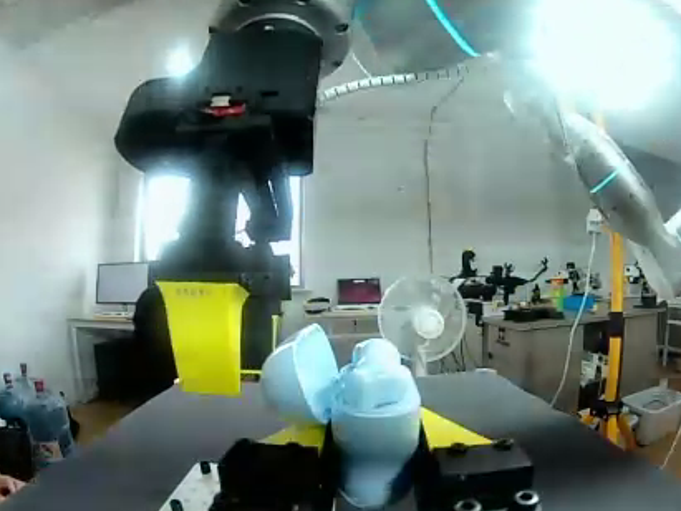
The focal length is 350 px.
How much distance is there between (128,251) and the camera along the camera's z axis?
2.83 metres

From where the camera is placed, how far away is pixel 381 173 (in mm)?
2800

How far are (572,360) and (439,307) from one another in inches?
32.82

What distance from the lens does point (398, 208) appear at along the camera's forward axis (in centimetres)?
276.1

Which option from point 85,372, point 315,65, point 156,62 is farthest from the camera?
point 85,372

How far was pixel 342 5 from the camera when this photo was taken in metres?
0.17

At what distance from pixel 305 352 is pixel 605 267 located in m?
3.13

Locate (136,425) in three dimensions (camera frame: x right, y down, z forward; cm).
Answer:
(-31.5, 24.6, 41.5)

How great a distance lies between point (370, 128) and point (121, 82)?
7.066 feet

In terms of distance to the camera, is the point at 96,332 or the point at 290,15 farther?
the point at 96,332

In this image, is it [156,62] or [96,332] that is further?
[96,332]

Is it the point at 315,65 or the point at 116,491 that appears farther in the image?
the point at 116,491

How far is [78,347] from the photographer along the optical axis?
2.17 m

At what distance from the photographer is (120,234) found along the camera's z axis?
2.84 m

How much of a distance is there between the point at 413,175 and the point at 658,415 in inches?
95.76

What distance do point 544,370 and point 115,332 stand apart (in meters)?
2.99

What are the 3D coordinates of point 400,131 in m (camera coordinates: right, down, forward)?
(0.491, -1.061, 2.822)

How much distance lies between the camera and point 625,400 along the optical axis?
1200 millimetres

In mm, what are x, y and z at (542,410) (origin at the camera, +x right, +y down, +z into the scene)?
(299, 229, 419)

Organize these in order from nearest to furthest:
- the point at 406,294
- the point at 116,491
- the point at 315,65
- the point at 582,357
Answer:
the point at 315,65
the point at 116,491
the point at 406,294
the point at 582,357

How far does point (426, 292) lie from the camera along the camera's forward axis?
120.3cm

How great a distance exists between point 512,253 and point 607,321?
4.489ft

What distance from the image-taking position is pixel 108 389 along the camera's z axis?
2321 mm
